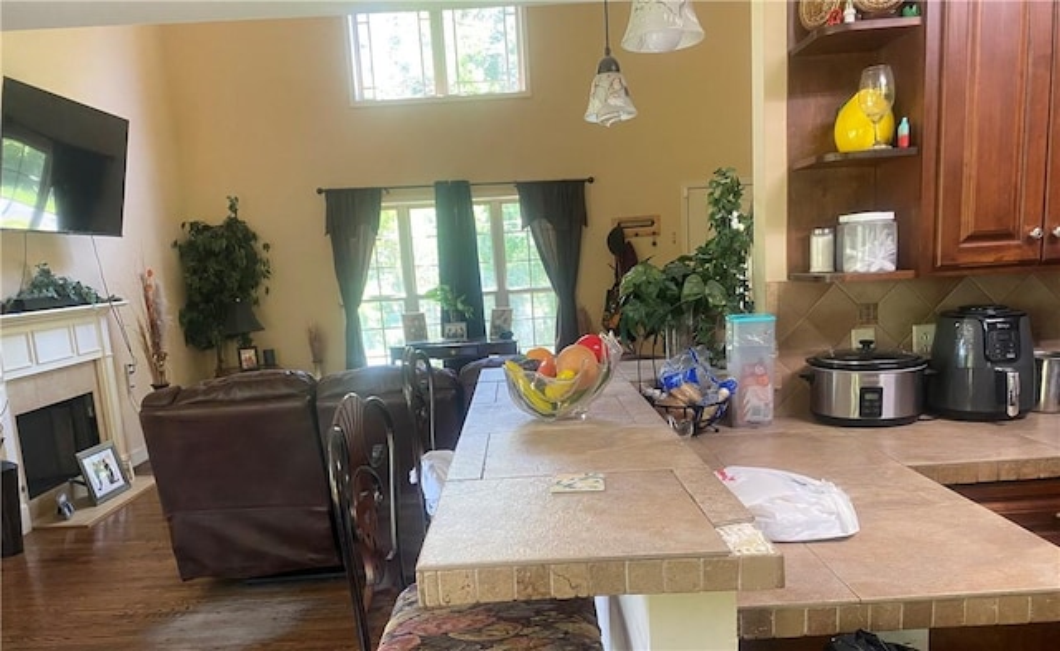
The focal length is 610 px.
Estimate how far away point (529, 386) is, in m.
1.269
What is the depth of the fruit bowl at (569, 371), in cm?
126.5
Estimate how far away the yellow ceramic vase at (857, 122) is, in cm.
173.0
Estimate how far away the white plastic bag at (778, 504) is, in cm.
114.3
